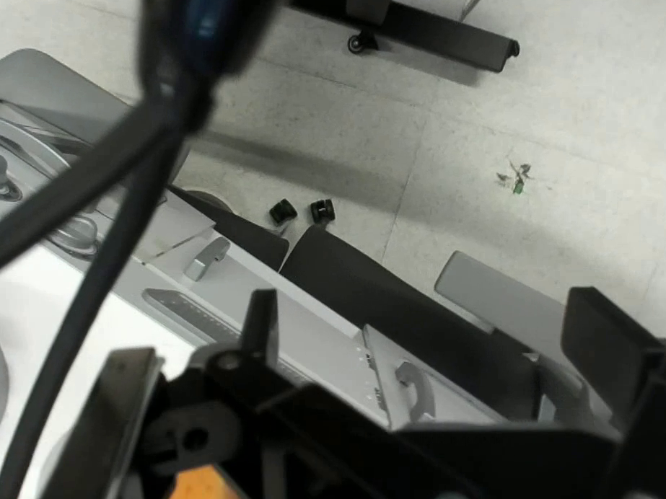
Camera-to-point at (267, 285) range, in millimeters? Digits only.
594
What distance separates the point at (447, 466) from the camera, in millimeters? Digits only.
79
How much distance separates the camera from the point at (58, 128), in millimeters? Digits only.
571
